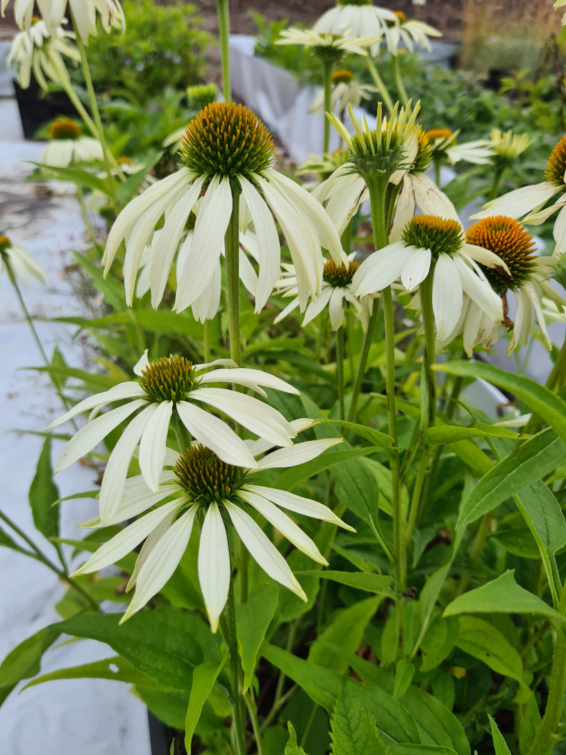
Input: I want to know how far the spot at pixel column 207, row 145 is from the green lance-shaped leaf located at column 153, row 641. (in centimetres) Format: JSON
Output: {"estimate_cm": 20.8}
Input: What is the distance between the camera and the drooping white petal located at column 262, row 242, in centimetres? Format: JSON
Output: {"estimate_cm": 27.0}
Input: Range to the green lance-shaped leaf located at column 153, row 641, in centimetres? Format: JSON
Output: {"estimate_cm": 32.8}
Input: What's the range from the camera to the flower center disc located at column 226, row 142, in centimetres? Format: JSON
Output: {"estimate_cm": 28.3}
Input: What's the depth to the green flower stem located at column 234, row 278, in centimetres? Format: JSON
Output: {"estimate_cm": 27.8}
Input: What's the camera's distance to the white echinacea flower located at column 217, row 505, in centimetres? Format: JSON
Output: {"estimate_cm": 26.7}
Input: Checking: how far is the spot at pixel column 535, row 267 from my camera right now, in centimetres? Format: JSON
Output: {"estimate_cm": 35.1}
